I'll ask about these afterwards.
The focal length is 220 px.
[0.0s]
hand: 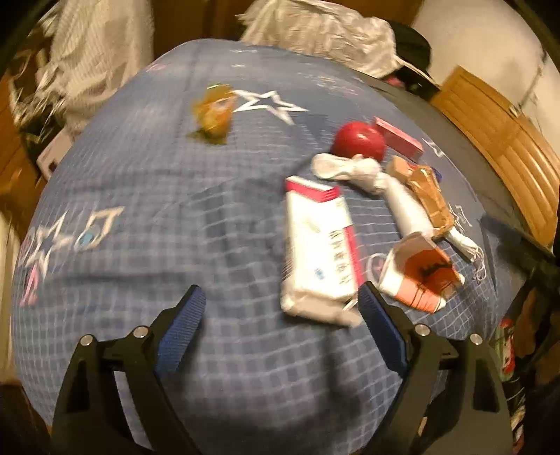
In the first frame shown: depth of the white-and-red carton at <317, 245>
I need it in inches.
about 6 inches
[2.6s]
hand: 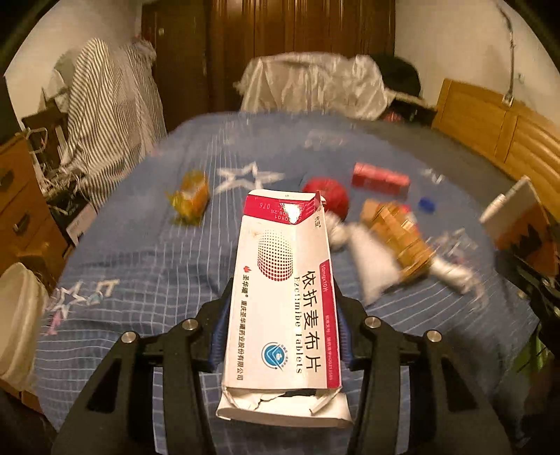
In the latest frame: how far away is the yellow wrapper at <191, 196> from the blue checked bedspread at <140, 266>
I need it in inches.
about 5 inches
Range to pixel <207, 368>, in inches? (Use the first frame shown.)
about 4 inches
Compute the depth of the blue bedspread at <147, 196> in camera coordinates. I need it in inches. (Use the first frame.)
about 7 inches
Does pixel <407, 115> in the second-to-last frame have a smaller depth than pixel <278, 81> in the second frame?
yes
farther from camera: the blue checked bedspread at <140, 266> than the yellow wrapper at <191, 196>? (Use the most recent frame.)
no
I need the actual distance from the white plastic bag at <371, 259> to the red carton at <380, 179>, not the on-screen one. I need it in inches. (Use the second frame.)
about 10 inches
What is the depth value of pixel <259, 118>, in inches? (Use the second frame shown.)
about 38 inches
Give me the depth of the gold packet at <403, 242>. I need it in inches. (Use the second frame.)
about 9 inches
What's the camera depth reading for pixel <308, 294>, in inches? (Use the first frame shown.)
about 5 inches
